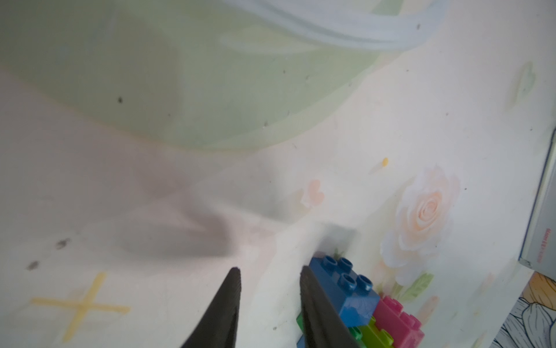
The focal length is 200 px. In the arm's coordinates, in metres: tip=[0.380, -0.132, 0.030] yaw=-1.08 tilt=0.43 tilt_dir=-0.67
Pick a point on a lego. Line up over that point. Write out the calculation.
Lego: at (354, 299)
Going straight down, the gripper lands at: (259, 251)
Offset right in the image ≈ 0.047 m
Offset up in the image ≈ -0.024 m
Image right, in the arm's axes = (cos(yaw), sin(yaw)) = (cos(-1.08), sin(-1.08)) = (0.471, -0.882)
Image up, in the arm's axes = (-sin(yaw), cos(yaw)) = (0.882, 0.471)
Move = offset right · image right + offset up · image up = 0.047 · (0.471, -0.882) + (-0.024) · (0.882, 0.471) = (0.001, -0.053) m
New position = tip + move = (0.380, -0.132) + (0.001, -0.053) = (0.381, -0.185) m
Distance to move = √(0.001² + (-0.053)²) = 0.053 m
Lined up already (within 0.02 m)? 0.053 ≥ 0.02, so no
